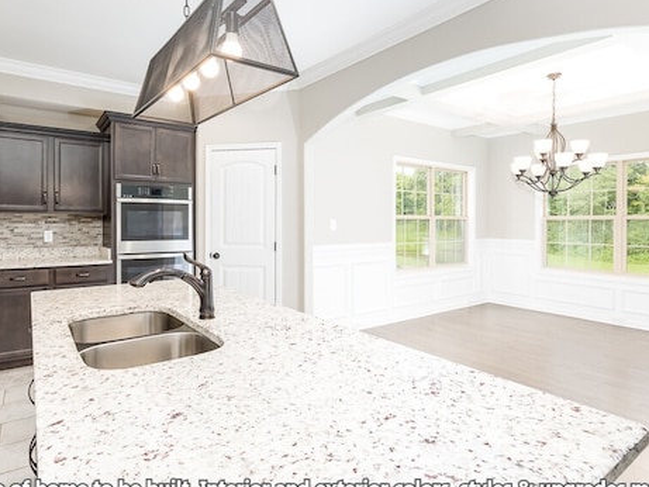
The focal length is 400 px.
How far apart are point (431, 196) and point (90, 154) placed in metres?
4.49

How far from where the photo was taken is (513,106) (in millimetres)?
5083

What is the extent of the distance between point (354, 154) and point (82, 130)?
2.98m

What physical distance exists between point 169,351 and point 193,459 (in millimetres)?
925

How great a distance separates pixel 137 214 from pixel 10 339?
4.74ft

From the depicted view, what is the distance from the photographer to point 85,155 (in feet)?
12.0

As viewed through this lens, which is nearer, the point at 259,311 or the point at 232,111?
the point at 259,311

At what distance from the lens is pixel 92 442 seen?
74 centimetres

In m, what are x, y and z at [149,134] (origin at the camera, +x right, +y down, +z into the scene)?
(-1.69, -1.06, 3.72)

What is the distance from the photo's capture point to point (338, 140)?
4.72m

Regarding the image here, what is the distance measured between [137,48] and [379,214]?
3283mm

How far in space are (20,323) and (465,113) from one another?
203 inches

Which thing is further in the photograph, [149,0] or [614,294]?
[614,294]

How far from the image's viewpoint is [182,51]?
4.62 ft

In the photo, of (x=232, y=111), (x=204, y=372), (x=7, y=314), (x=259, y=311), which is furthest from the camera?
(x=232, y=111)

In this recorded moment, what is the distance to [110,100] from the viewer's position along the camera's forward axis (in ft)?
12.6

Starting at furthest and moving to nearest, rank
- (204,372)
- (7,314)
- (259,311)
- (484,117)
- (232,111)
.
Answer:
1. (484,117)
2. (232,111)
3. (7,314)
4. (259,311)
5. (204,372)

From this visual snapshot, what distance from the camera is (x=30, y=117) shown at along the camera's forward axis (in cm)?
364

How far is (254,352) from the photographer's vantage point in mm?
1251

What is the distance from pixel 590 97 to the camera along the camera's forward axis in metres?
4.91

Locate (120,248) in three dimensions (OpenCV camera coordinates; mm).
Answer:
(-1886, 39, 3577)

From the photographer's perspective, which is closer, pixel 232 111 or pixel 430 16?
pixel 430 16

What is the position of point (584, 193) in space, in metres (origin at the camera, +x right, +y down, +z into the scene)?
(3.58, -0.72, 5.89)
